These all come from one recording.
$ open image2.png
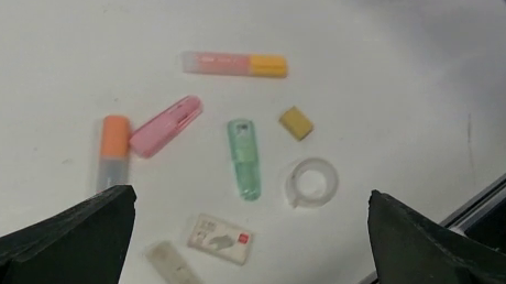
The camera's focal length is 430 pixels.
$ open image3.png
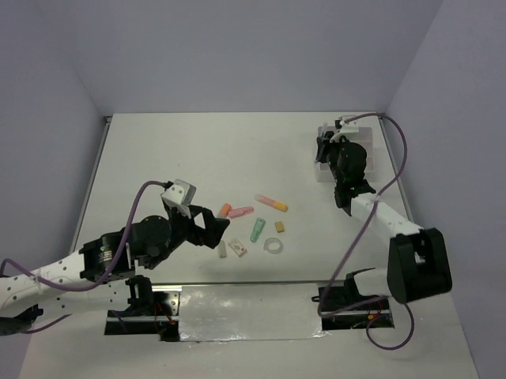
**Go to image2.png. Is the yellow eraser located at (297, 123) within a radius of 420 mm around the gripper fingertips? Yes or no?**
yes

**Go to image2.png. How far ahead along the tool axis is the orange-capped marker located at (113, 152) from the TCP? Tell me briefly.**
It's 166 mm.

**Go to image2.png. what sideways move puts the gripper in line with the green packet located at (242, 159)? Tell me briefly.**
Something like 19 mm to the left.

